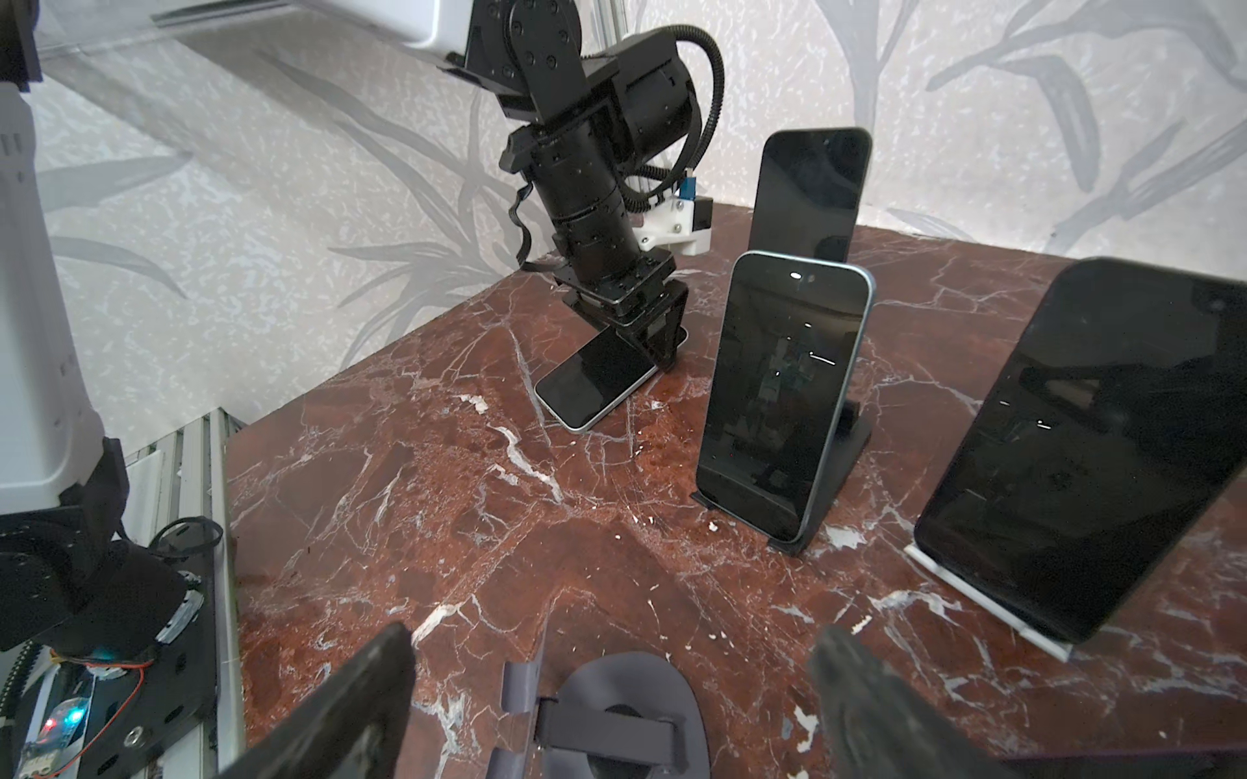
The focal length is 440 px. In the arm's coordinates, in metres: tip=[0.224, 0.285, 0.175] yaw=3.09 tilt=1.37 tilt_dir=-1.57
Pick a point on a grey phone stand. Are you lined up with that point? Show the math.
Grey phone stand: at (621, 726)
Spot straight below the gripper: below the picture
Error right in the picture ≈ -0.025 m
Error up in the picture ≈ 0.027 m
Picture right, in the arm's axes = (cos(yaw), sin(yaw)) = (cos(3.09), sin(3.09)) = (-0.999, 0.052)
Picture up, in the arm's axes = (-sin(yaw), cos(yaw)) = (-0.052, -0.999)
Move = error right · picture right + error up · picture up = -0.025 · (-0.999, 0.052) + 0.027 · (-0.052, -0.999) = (0.024, -0.028) m
Target = tip + move = (0.224, 0.285) + (0.024, -0.028) = (0.248, 0.257) m
Distance to move = √(0.024² + (-0.028)²) = 0.037 m
Lined up (within 0.02 m)? 0.037 ≥ 0.02, so no
